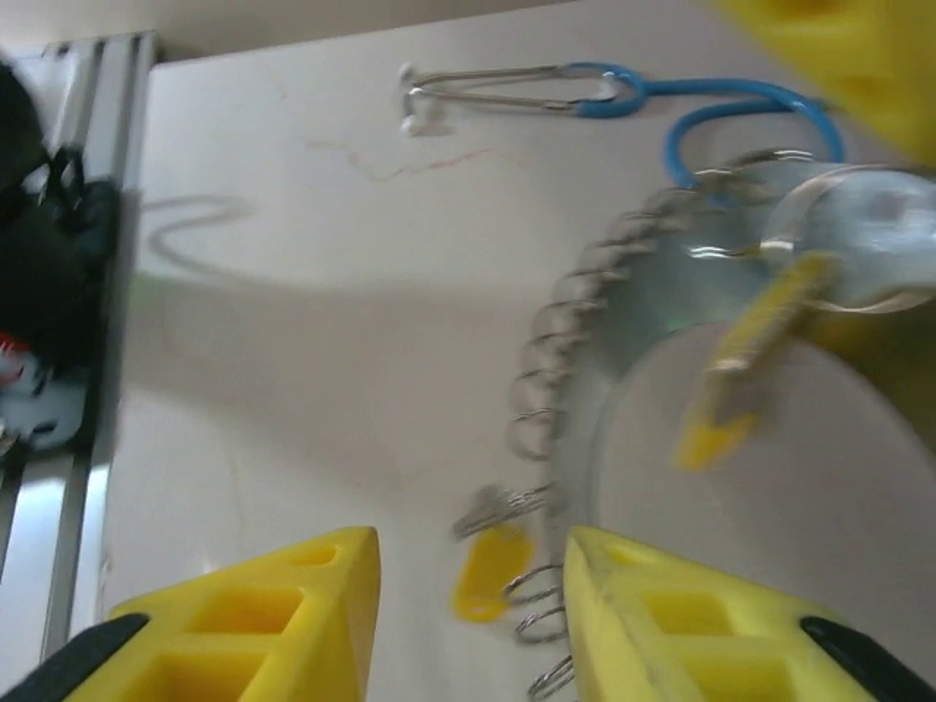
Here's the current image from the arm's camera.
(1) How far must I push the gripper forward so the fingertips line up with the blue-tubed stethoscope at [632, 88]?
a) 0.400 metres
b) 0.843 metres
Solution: a
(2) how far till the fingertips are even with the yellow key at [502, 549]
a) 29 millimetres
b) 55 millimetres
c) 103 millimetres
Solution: c
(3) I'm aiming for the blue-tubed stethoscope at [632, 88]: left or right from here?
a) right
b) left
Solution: a
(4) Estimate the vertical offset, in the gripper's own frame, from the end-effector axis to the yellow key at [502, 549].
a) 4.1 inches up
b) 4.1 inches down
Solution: b
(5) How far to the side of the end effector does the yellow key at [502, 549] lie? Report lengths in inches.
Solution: 0.5 inches right
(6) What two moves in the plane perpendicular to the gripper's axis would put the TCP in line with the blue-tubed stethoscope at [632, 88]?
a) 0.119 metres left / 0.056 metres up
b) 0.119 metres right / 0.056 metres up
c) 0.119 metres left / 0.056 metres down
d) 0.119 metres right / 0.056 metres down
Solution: b
